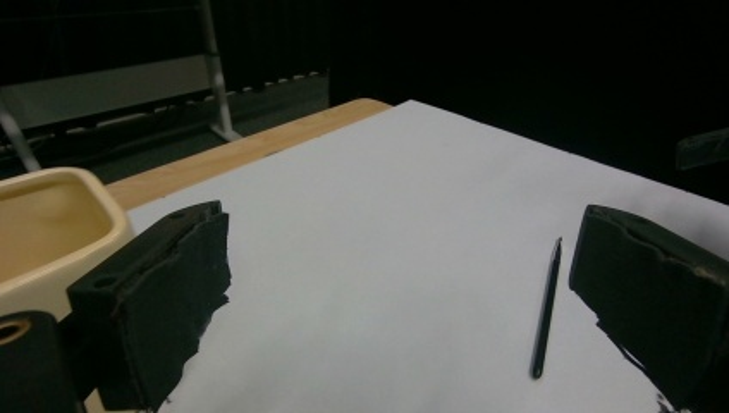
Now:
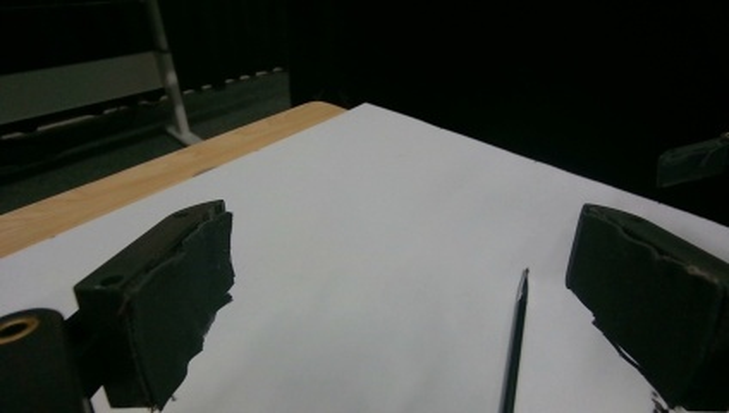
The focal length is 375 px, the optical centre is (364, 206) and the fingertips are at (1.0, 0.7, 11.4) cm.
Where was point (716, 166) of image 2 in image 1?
[727, 151]
